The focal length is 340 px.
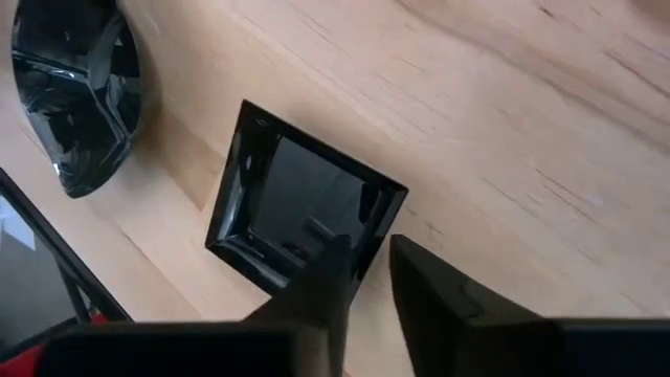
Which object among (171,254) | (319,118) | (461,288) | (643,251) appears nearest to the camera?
(461,288)

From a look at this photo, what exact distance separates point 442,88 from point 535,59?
25 mm

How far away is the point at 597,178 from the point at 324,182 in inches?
3.07

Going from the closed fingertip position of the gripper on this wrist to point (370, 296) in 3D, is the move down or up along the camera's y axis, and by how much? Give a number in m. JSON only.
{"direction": "down", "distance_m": 0.023}

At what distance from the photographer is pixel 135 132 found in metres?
0.149

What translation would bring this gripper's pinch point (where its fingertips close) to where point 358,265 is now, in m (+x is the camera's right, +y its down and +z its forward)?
(-0.005, 0.007, 0.001)

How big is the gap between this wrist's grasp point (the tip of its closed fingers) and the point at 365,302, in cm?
3.4

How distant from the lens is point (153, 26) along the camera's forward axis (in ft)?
0.494

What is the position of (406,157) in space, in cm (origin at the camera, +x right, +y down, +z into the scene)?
(2.1, -1.0, 11.3)

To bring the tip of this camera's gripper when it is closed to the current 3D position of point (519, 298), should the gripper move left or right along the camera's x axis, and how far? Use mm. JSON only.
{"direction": "right", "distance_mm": 45}

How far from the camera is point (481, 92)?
3.89 inches

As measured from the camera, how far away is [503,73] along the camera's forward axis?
0.095 meters

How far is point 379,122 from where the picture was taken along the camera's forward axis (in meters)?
0.114

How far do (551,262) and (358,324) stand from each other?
0.073 meters

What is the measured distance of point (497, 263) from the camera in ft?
0.350

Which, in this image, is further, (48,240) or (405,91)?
(48,240)

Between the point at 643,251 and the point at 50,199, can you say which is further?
the point at 50,199

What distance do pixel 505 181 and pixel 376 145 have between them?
42 mm

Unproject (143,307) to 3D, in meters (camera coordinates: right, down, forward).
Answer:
(-0.118, 0.071, 0.200)

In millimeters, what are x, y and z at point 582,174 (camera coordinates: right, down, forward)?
(66, -4, 92)

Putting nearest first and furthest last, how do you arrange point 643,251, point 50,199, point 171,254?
point 643,251
point 171,254
point 50,199

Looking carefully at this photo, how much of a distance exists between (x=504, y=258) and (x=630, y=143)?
0.147 feet

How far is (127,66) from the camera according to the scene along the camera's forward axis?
0.473ft

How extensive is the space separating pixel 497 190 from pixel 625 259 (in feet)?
0.122

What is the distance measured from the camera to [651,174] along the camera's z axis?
0.085 metres

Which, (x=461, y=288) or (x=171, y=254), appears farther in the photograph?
(x=171, y=254)

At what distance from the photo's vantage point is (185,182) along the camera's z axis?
16.2cm
